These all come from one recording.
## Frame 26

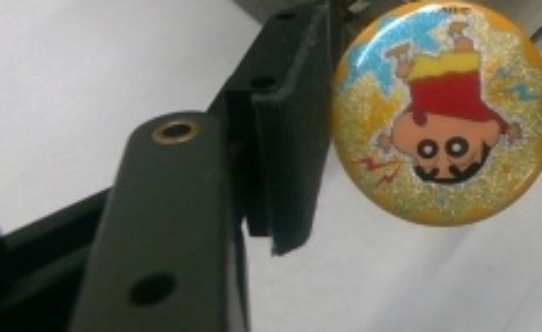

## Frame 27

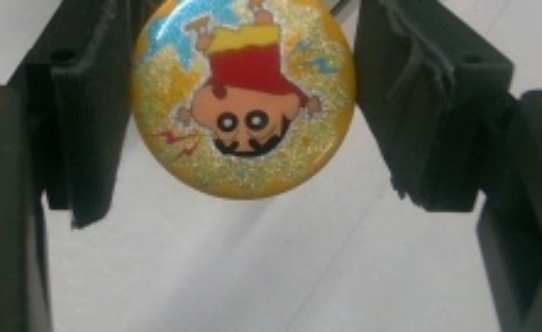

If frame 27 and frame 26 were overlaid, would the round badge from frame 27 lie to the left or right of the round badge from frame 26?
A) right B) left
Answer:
B) left
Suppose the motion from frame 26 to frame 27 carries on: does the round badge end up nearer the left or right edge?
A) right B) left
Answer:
B) left
